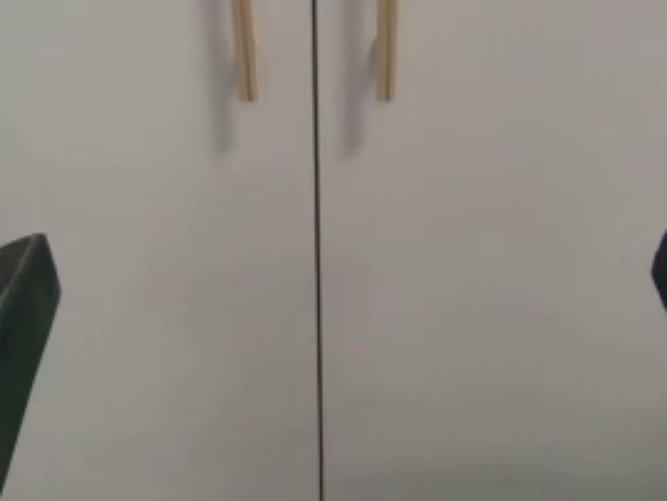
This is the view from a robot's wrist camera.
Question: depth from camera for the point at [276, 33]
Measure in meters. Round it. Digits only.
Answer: 0.50

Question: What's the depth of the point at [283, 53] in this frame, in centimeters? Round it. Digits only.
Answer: 51

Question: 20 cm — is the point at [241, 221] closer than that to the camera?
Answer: No

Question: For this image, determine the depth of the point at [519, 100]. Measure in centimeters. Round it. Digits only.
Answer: 53

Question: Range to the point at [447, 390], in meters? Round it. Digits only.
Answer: 0.66

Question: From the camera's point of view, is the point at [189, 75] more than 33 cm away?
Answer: Yes

